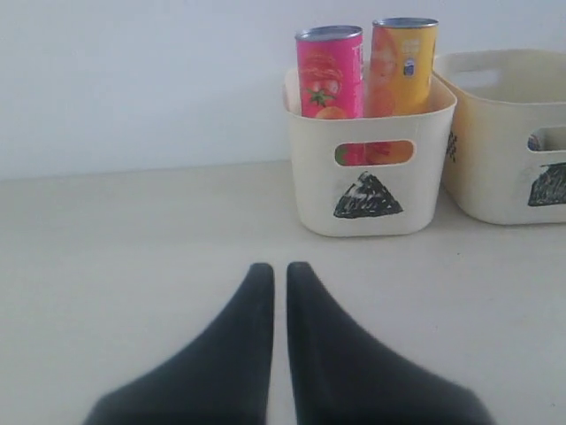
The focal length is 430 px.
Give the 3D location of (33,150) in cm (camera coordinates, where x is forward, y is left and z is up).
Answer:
(68.6, 38.7, 6.7)

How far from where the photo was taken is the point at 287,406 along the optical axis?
311 millimetres

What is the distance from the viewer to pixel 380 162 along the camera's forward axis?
47.6cm

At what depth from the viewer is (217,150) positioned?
694 mm

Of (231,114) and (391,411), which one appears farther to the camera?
(231,114)

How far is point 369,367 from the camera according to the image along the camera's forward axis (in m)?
0.066

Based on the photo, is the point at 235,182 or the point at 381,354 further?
the point at 235,182

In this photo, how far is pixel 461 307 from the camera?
38.7cm

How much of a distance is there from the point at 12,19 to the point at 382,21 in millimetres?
488

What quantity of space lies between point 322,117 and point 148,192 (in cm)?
31.3

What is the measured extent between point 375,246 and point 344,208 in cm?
5.6

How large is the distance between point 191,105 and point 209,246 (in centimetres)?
25.5

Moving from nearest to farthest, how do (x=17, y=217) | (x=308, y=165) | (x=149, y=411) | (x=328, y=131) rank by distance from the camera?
(x=149, y=411)
(x=328, y=131)
(x=308, y=165)
(x=17, y=217)

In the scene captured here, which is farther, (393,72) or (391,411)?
(393,72)

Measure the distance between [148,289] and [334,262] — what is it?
19.2cm

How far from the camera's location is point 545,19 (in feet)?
1.996

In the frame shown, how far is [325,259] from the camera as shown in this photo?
0.462 metres

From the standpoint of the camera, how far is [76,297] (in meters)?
0.436

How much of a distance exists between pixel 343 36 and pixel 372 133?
94 mm

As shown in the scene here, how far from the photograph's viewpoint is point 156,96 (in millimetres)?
649

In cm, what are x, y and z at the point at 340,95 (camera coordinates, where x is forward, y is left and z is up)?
(43.2, -5.9, 9.7)

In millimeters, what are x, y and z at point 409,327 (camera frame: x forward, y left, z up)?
(371, -108, -114)

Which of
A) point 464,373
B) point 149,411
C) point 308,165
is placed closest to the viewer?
point 149,411
